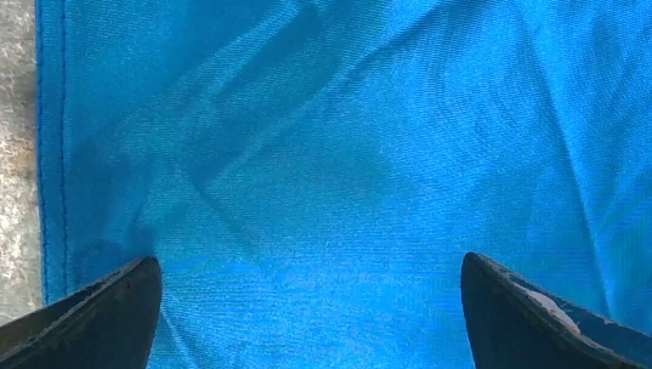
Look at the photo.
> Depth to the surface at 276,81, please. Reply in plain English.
The surface at 276,81 sits 148 millimeters from the camera.
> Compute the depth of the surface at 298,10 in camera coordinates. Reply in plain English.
The surface at 298,10 is at a depth of 144 millimeters.
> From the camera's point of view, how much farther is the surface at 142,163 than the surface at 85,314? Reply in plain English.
Relative to the surface at 85,314, the surface at 142,163 is further back by 40 millimeters.
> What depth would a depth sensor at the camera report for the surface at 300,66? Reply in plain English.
The surface at 300,66 has a depth from the camera of 149 millimeters.
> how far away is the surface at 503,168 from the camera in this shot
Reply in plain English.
The distance between the camera and the surface at 503,168 comes out to 180 millimeters.
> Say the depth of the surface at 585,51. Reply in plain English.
In camera coordinates, the surface at 585,51 has a depth of 177 millimeters.
